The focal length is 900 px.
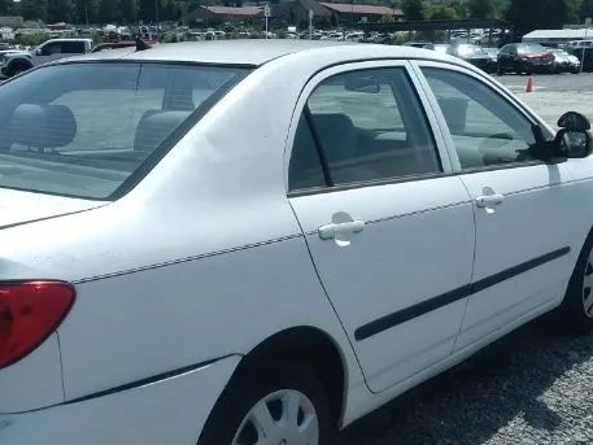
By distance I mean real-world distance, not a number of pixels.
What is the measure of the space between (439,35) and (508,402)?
64.9 meters

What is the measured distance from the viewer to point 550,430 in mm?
4069

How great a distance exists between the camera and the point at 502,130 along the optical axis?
4.52m

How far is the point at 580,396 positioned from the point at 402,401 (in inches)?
34.5

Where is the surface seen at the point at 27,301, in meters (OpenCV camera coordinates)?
(-0.66, 0.20, 2.17)

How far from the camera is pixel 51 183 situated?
2.75 m

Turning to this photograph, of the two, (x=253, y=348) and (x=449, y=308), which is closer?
(x=253, y=348)

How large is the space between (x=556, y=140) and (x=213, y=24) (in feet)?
125

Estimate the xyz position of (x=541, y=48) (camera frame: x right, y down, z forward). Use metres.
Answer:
(11.29, -8.00, 43.12)

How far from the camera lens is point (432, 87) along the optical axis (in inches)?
157

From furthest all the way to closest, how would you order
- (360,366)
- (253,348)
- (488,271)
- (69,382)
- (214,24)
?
1. (214,24)
2. (488,271)
3. (360,366)
4. (253,348)
5. (69,382)

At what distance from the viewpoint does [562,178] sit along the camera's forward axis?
469 centimetres

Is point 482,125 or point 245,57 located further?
point 482,125

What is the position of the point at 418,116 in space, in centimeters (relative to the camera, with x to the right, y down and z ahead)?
(51, -44, 383)

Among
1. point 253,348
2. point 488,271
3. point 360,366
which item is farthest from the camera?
point 488,271

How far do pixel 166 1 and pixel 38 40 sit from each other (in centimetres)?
4788

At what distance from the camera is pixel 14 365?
2.17 metres

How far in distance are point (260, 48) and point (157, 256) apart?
1418 millimetres

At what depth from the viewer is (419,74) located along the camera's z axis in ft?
12.9

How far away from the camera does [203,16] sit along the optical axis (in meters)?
47.4

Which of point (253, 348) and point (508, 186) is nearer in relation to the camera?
point (253, 348)

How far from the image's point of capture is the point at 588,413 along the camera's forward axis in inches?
167

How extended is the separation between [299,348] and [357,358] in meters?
0.32
